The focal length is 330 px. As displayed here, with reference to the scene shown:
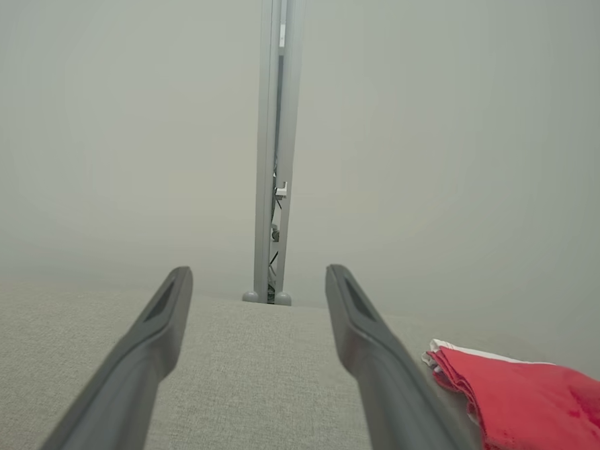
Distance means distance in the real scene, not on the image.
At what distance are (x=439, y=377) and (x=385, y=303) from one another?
418 millimetres

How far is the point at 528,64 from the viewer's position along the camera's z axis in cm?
62.0

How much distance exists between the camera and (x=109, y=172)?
0.661 metres

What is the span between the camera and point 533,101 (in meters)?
0.637

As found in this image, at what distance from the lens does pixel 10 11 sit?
0.547 m

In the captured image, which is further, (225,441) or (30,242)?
(30,242)

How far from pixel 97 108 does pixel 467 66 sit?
2.326 feet

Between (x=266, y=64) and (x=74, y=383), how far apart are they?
575mm

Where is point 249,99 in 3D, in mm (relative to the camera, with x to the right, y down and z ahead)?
(-97, -243, 634)

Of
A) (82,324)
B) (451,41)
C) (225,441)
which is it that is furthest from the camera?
(451,41)

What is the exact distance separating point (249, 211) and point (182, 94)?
270 millimetres

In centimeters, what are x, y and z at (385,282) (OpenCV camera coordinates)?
(18.2, 12.5, 75.4)

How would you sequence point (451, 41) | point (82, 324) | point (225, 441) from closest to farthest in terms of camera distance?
point (225, 441), point (82, 324), point (451, 41)

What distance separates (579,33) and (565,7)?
5.1 centimetres

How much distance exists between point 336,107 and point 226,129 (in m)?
0.217

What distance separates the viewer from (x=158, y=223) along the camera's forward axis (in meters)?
0.700

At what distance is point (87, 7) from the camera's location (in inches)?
21.99

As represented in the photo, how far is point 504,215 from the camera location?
700 mm

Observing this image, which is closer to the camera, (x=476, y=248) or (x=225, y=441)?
(x=225, y=441)

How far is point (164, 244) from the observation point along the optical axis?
71.6cm

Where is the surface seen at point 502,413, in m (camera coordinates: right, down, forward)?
(0.154, 0.144, 0.273)

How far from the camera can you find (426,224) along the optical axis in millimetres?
711

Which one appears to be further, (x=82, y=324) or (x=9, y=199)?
(x=9, y=199)
